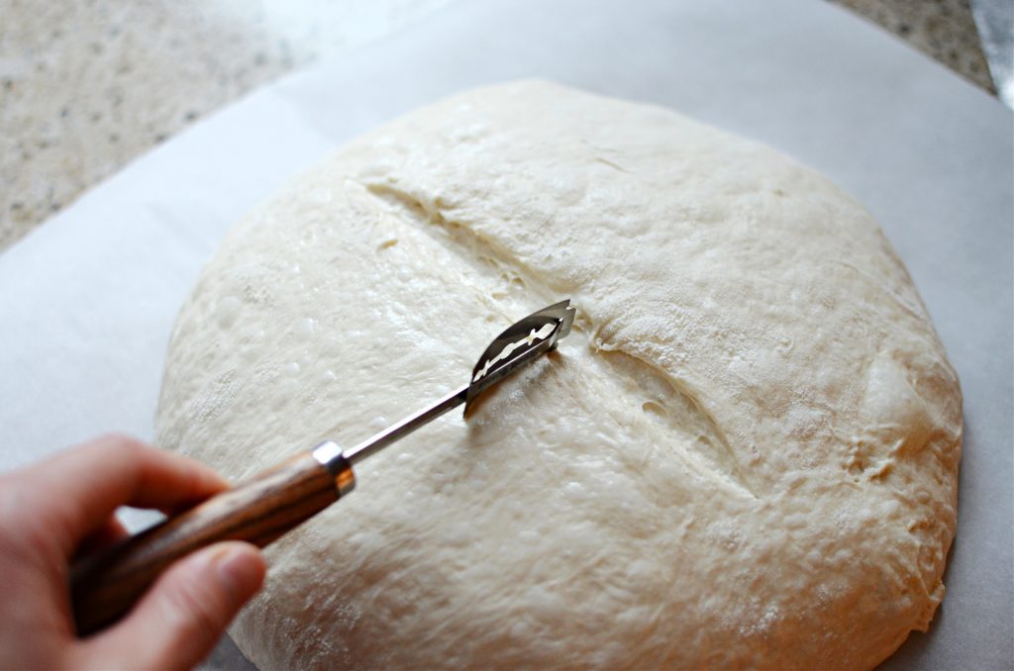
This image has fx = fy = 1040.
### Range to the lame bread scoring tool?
The lame bread scoring tool sits about 24 centimetres away.

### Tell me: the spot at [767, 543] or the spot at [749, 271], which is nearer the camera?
The spot at [767, 543] is nearer the lens.

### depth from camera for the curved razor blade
Approximately 30 centimetres.

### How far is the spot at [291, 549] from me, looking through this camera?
The spot at [291, 549] sits about 29 centimetres away.

